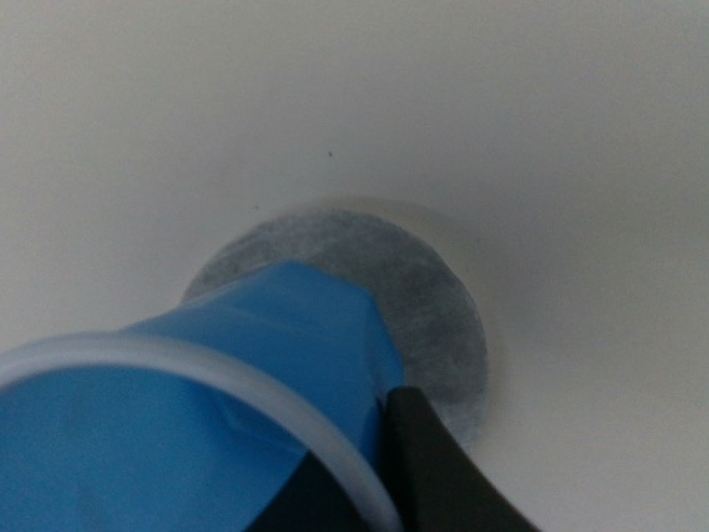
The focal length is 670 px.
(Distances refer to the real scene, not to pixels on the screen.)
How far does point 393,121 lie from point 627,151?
68mm

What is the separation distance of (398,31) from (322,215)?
0.062m

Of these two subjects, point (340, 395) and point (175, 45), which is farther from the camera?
point (175, 45)

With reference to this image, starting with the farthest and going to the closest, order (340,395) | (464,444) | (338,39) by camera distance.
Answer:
(338,39) > (464,444) > (340,395)

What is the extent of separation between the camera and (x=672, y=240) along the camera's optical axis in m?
0.193

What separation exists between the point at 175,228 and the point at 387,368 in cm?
7.5

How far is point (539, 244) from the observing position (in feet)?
0.636

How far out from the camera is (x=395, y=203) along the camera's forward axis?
0.196 m

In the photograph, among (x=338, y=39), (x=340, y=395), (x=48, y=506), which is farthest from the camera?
(x=338, y=39)

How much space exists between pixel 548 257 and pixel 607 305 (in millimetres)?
21

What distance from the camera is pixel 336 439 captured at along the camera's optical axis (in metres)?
0.095

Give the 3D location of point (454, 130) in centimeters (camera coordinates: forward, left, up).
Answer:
(19.9, -2.9, 4.0)

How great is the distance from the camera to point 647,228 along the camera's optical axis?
0.194 meters

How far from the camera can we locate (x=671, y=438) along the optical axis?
0.609 feet

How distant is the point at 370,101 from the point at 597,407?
4.30 inches

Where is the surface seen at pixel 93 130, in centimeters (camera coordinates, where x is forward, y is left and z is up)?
(20.3, 8.0, 4.1)

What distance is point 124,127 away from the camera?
0.203 meters

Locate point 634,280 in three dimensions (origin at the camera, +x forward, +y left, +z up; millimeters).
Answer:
(192, -79, -4)

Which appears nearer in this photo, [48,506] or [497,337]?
[48,506]

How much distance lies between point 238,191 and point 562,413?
0.367 ft

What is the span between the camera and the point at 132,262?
19.6 cm

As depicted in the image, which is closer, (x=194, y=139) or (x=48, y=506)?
(x=48, y=506)

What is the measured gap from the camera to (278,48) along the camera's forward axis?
8.06 inches
